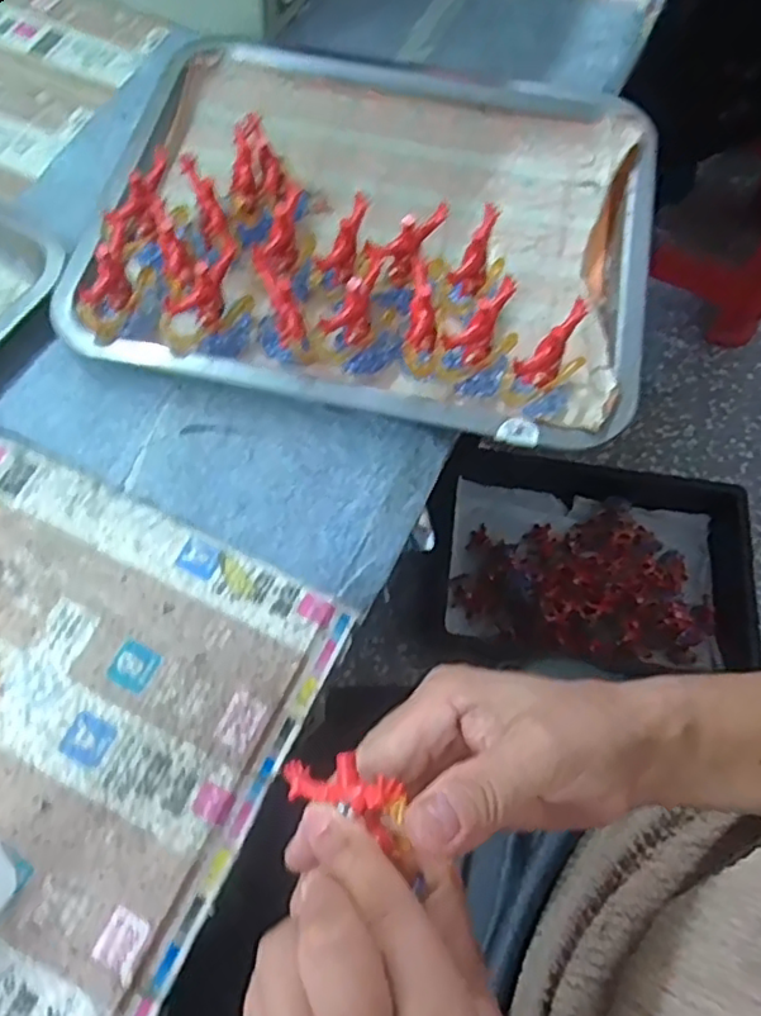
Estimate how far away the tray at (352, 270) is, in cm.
41.7
